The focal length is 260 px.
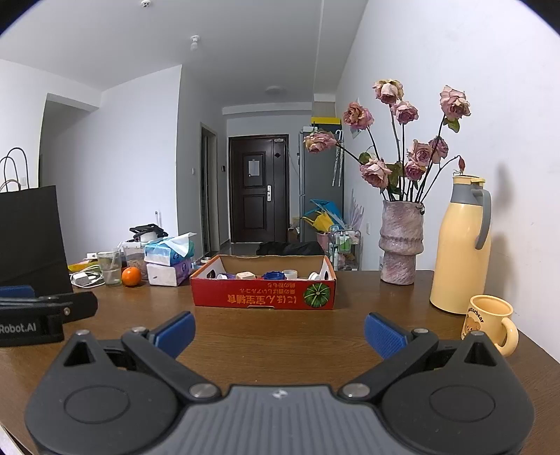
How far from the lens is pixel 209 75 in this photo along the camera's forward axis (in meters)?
2.94

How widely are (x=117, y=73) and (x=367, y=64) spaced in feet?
9.86

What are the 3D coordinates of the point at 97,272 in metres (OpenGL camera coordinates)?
(-0.682, -0.071, -0.790)

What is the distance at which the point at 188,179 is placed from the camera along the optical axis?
323.0cm

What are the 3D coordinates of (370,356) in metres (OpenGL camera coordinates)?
(0.149, -0.172, -0.391)

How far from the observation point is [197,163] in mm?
3502

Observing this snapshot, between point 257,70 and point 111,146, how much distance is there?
87.76 inches

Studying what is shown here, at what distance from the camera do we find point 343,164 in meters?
3.14

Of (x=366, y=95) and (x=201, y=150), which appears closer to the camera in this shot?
(x=366, y=95)

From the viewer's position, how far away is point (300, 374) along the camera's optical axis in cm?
35.9

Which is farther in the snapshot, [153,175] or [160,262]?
[153,175]

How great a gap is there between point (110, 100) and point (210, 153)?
6.639 ft

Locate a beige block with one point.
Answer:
[244,275]

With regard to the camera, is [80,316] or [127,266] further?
[127,266]

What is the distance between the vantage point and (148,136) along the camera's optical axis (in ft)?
8.86

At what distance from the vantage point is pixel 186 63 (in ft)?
8.16

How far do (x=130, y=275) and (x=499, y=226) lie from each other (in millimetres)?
1090

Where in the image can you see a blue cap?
(273,275)

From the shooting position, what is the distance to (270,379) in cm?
34.8
